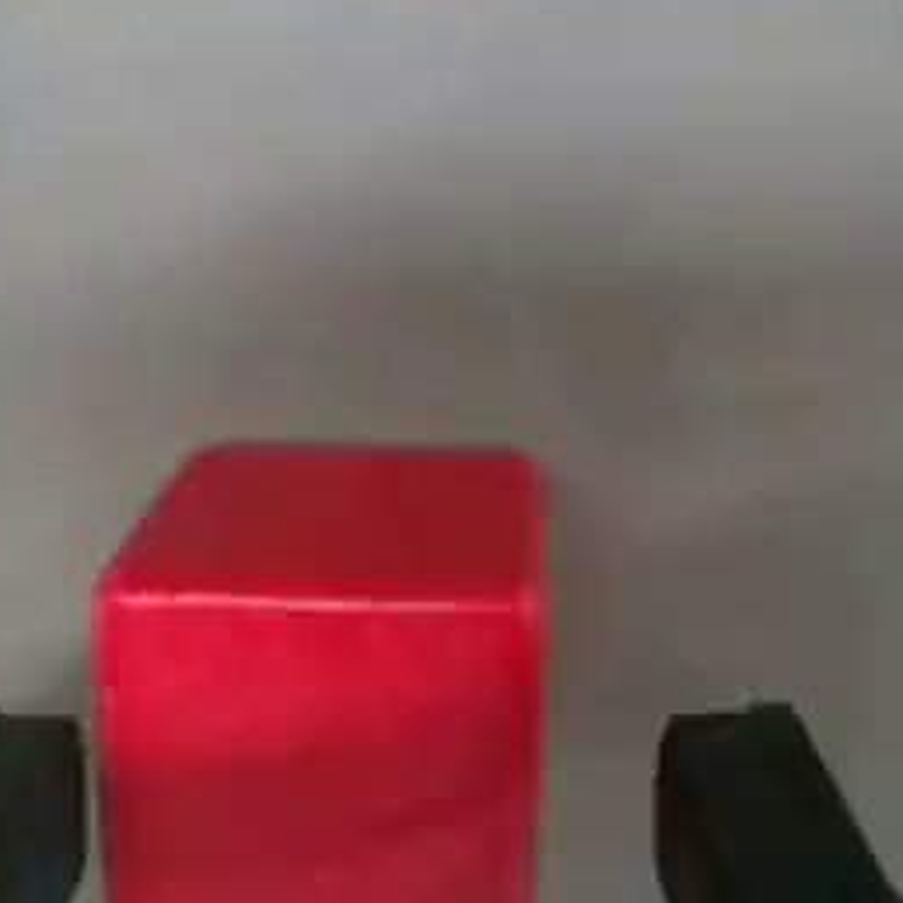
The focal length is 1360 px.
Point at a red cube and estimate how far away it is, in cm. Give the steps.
Location: (320, 610)
Edges: (100, 707), (541, 718)
Size in the image = sqrt((541 - 100)^2 + (718 - 707)^2) = 441 px
Actual size: about 4.3 cm
Depth = focal length * actual size / size in the image = 1360 * 4.3 / 441 = 13.3 cm
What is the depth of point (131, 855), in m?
0.132
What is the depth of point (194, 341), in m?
0.185
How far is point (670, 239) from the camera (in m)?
0.181
